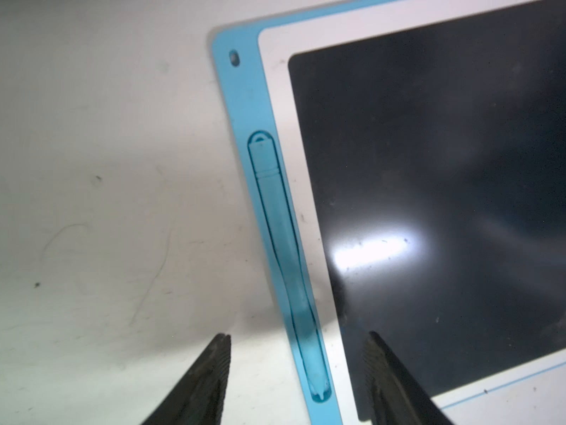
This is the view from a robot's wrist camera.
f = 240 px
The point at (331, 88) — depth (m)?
0.090 m

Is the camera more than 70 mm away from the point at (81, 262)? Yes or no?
yes

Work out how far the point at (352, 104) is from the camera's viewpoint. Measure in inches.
3.6 in

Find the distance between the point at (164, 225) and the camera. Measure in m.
0.099 m

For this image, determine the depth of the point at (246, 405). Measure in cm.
12.2 cm

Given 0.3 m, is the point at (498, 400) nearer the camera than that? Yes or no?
yes

